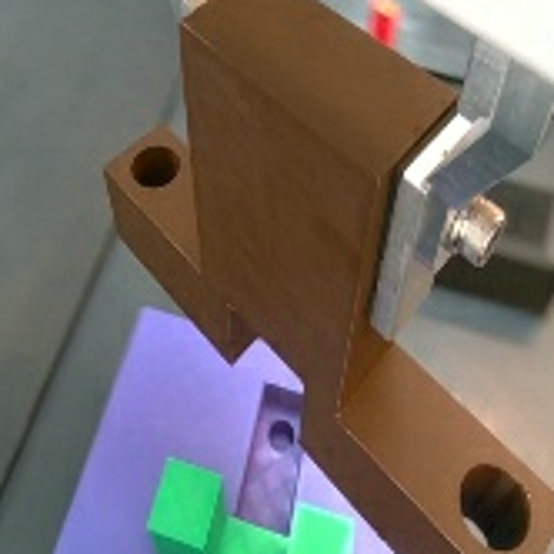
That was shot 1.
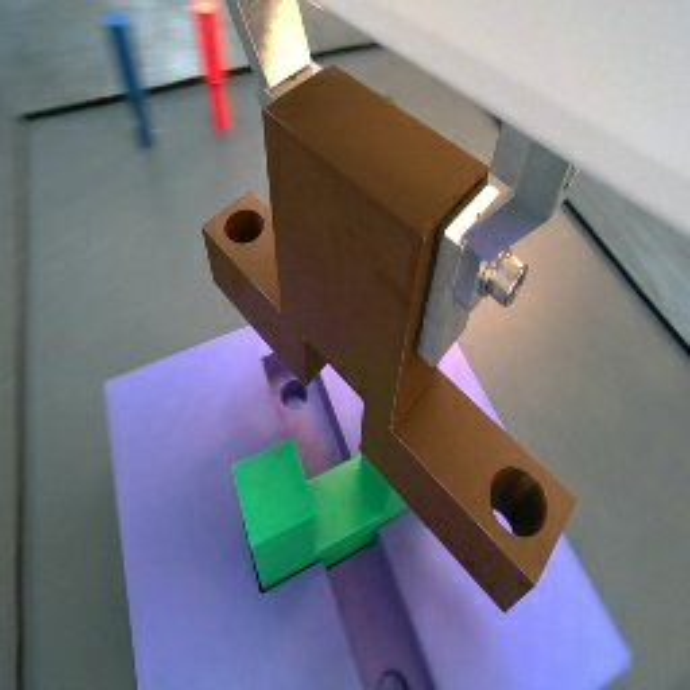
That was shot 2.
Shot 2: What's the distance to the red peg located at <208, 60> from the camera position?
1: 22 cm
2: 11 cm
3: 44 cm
3
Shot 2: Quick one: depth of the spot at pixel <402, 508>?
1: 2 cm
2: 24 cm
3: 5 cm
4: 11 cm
2
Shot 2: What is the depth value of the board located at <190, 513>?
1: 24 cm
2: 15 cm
1
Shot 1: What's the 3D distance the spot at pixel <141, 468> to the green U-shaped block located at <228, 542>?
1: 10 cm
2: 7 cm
2
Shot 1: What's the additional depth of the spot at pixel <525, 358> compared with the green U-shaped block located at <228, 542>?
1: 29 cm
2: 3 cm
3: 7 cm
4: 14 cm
4
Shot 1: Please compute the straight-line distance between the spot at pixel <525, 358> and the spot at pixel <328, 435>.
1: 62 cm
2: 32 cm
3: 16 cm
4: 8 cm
2
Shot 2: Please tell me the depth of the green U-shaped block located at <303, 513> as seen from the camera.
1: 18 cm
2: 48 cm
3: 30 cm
1
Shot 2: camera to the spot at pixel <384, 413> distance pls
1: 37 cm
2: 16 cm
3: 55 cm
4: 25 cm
2
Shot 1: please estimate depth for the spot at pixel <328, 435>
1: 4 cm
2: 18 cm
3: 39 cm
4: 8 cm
2
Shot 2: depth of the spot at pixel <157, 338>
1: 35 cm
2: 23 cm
1
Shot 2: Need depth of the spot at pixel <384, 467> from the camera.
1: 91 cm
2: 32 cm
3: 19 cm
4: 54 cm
3
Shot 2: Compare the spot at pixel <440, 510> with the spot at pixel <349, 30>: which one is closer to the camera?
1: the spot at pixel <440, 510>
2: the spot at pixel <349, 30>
1
